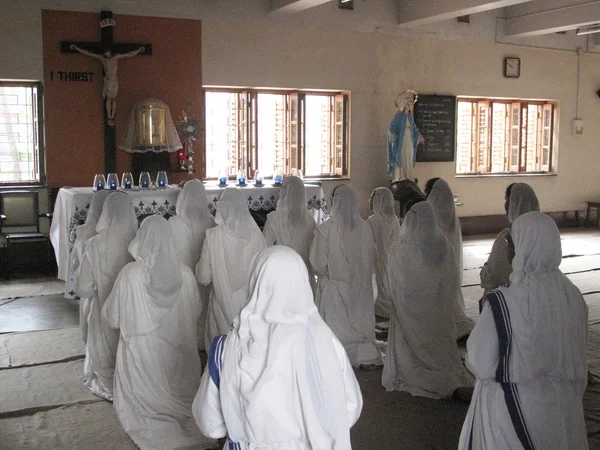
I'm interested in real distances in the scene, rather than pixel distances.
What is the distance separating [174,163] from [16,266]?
239 cm

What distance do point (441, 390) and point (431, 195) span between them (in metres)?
2.07

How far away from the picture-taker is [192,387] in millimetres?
4133

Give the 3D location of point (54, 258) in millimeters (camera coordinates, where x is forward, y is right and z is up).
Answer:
(8766, -3081, -420)

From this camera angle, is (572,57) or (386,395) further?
(572,57)

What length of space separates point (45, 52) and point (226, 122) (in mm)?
2674

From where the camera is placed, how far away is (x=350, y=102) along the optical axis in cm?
1088

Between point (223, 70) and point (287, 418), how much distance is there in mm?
8232

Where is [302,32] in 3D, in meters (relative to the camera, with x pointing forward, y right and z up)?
(10.38, 0.04, 2.86)

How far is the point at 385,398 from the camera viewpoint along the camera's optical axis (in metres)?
4.66

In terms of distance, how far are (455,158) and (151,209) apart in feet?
21.2

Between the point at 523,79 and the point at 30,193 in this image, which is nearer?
the point at 30,193

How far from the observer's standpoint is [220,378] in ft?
7.15

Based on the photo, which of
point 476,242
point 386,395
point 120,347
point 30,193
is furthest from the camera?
point 476,242

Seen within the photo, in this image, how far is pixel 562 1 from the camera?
11.1 m

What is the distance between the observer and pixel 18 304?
23.4 ft

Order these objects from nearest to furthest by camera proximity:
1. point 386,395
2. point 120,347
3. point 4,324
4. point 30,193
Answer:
point 120,347, point 386,395, point 4,324, point 30,193

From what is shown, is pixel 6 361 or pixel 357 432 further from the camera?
pixel 6 361

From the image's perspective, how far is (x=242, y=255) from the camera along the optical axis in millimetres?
5043

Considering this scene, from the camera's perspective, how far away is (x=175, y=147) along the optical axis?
8688 millimetres

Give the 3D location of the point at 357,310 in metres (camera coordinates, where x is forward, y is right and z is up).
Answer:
(5.48, 0.45, -0.67)

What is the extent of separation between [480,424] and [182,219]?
3.50 metres

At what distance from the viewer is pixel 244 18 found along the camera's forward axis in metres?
9.92
